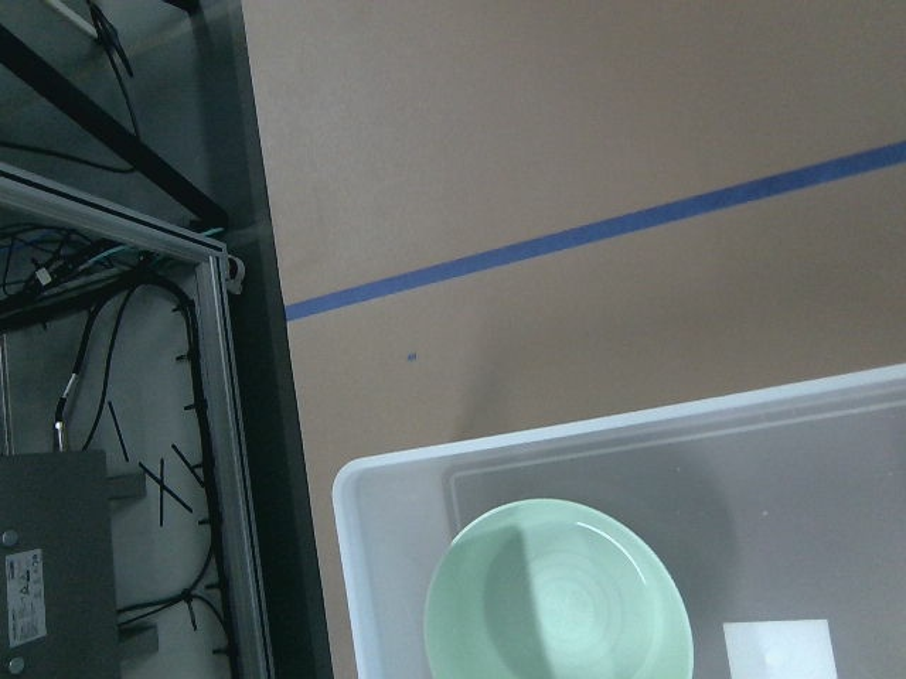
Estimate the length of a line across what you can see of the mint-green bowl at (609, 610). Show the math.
Actual size ≈ 11.5 cm
Edge pixels: (429, 589), (677, 589)
Size in pixels = 677 - 429 = 248 px
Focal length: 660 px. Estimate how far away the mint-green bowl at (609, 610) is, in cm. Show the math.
Depth = focal length * actual size / size in pixels = 660 * 11.5 / 248 = 30.6 cm
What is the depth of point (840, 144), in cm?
33.2
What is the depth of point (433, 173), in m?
0.401
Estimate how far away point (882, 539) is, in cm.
30.5
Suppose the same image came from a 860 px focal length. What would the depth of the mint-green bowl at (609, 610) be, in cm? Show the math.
Depth = focal length * actual size / size in pixels = 860 * 11.5 / 248 = 39.9 cm
